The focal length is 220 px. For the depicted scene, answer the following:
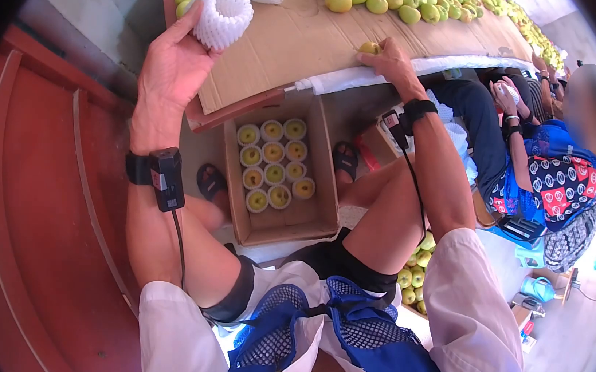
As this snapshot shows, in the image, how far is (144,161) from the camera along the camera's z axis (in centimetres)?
20.4

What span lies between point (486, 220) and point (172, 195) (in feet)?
3.12

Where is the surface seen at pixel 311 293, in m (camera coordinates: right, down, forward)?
(0.027, 0.213, 0.408)

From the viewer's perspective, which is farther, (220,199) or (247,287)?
(220,199)

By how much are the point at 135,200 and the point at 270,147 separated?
1.838ft

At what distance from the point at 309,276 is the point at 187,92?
422mm

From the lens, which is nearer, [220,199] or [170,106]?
[170,106]

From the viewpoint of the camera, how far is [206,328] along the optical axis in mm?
239

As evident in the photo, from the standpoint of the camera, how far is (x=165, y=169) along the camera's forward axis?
0.628 feet

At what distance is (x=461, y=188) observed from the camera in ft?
0.87

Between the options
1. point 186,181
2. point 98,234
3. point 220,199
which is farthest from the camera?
point 186,181

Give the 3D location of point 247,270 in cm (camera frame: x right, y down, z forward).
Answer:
(-10.7, 17.5, 43.7)

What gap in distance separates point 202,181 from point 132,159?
56.6 centimetres

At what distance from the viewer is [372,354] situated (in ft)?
0.63

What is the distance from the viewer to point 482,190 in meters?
0.57

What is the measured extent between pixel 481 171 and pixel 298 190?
63.9cm

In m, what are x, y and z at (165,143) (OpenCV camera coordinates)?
(-0.149, -0.051, 0.218)

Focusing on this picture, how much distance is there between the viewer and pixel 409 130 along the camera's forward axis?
0.34 m

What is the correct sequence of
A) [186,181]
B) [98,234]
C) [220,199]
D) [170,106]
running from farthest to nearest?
[186,181] > [220,199] > [98,234] > [170,106]

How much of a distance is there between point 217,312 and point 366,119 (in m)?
0.78

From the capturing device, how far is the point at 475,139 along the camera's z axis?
0.52 m

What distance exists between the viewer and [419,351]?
17.9 centimetres
